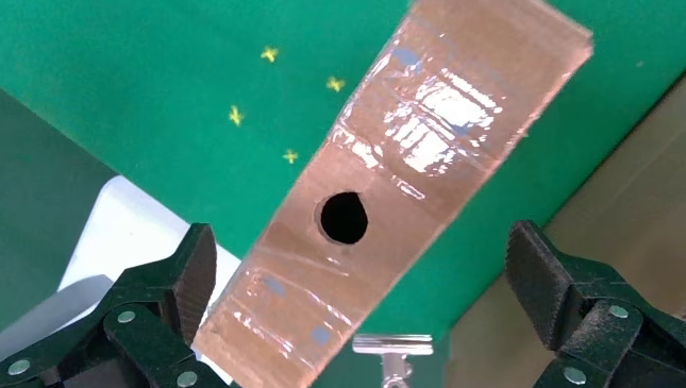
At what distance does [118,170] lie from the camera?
464 millimetres

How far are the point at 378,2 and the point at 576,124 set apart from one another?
17.3cm

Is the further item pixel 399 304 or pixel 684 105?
pixel 399 304

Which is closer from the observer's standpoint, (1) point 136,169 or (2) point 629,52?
(2) point 629,52

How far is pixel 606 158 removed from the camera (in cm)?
34.9

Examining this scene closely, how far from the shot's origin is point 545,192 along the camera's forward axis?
367 mm

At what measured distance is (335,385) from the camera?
0.486 metres

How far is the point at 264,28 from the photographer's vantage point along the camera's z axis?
382 mm

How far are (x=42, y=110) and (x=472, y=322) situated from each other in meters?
0.465

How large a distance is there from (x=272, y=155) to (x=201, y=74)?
0.094 metres

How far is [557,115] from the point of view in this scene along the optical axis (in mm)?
347

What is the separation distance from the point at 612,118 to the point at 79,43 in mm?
458

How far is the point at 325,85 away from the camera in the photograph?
385 millimetres

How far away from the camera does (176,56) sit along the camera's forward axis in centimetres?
41.1

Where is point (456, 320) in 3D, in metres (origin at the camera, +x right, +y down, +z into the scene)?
(0.104, 0.116, 0.424)

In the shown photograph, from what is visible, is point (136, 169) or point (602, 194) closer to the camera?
point (602, 194)

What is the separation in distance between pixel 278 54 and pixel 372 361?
306 mm

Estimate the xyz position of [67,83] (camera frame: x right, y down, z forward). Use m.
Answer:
(-0.269, -0.108, 0.447)

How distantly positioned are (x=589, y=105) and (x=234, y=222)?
31.8 cm

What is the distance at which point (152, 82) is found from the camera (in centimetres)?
42.5

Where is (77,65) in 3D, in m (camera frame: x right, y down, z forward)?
(-0.254, -0.123, 0.439)
